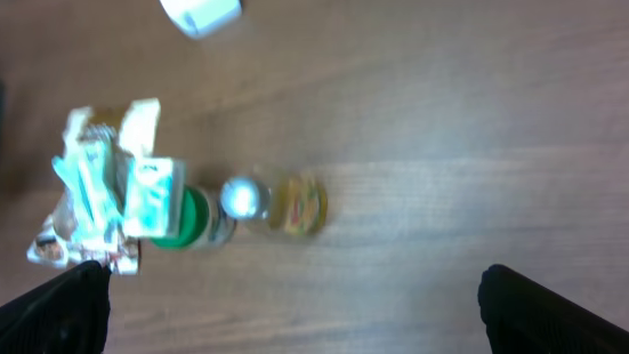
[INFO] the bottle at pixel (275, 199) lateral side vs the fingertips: Left.
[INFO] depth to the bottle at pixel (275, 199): 29.1cm.
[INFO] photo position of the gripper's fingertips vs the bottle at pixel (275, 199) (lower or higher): Lower.
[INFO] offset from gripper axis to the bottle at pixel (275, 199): Left: 2.3cm; down: 8.7cm.
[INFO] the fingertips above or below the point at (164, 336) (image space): Above.
